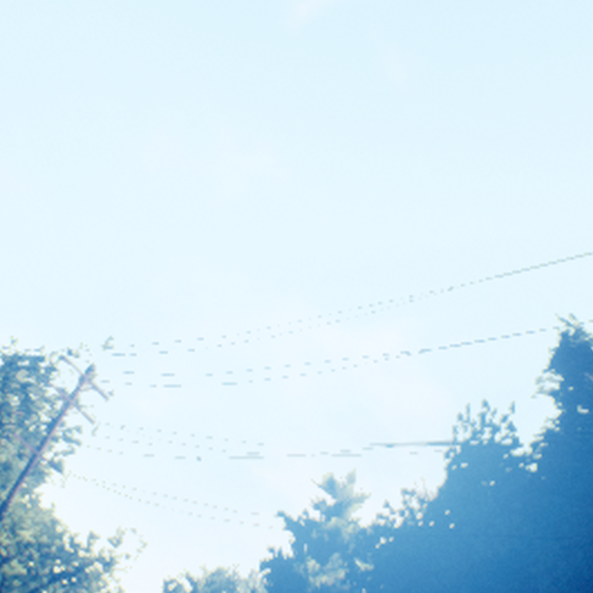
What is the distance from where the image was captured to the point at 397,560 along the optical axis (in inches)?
1326

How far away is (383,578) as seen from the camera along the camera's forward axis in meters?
32.3

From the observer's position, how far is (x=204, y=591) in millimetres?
64296

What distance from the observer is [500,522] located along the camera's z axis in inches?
994

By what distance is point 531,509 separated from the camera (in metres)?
25.3

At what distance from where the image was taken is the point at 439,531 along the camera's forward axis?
3479 cm
